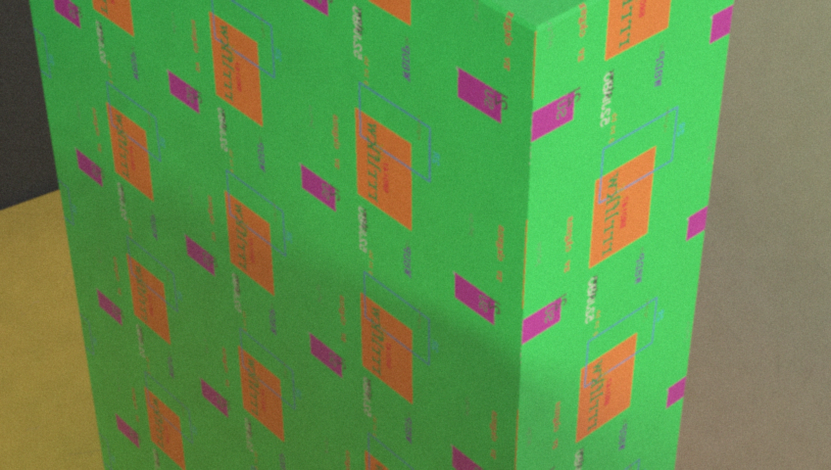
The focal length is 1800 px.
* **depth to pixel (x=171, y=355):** 20.1in
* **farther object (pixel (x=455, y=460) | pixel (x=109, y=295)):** pixel (x=109, y=295)
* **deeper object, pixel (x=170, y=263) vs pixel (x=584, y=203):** pixel (x=170, y=263)
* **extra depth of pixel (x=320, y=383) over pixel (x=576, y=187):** 3.6in
